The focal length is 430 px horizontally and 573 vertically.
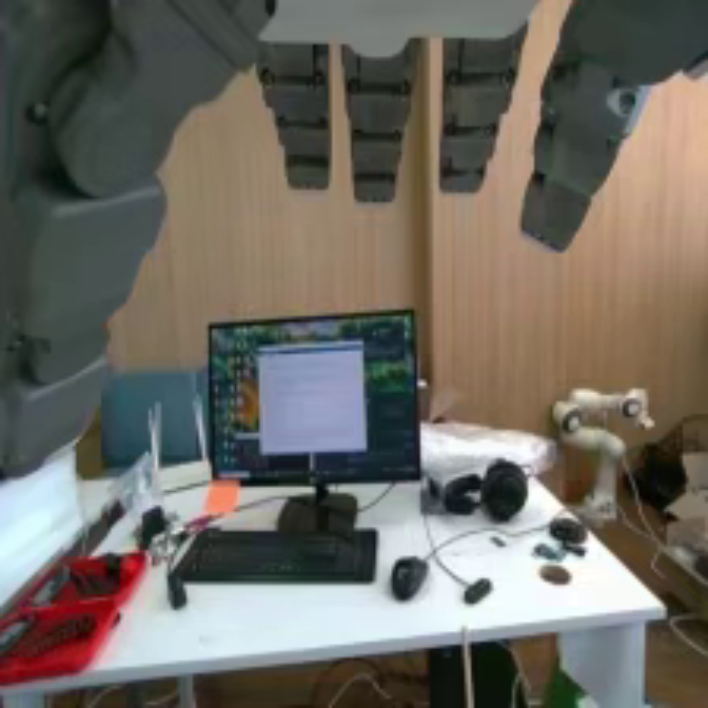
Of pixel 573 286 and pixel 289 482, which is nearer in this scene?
pixel 289 482

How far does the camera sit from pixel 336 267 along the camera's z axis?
2863mm

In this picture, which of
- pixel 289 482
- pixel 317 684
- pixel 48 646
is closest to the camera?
pixel 48 646

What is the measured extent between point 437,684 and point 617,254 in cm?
256.0

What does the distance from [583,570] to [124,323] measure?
9.267ft

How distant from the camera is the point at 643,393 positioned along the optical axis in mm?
2613

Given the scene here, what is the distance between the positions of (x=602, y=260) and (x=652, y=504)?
4.083ft

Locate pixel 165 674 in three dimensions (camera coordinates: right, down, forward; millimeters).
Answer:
(-329, 415, 733)

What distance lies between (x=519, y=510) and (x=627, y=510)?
7.315ft

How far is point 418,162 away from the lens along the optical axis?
9.294 ft

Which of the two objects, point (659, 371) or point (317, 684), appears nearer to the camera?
point (317, 684)

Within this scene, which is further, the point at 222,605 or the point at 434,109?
the point at 434,109

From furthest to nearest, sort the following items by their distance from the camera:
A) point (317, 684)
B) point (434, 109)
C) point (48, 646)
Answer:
point (434, 109), point (317, 684), point (48, 646)

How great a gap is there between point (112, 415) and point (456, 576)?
7.796ft

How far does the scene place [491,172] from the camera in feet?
8.688

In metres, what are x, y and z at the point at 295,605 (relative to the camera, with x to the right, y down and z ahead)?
(-0.124, 0.374, 0.848)

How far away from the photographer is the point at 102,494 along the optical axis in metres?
1.408

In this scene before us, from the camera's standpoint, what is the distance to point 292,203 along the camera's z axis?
9.231 ft

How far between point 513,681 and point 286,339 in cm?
84.3

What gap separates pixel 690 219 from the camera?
2823 millimetres

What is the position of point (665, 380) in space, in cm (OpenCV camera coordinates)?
(208.8, 14.5, 292.3)

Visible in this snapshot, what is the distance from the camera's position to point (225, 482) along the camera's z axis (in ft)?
3.729

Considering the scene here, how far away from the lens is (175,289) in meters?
2.823
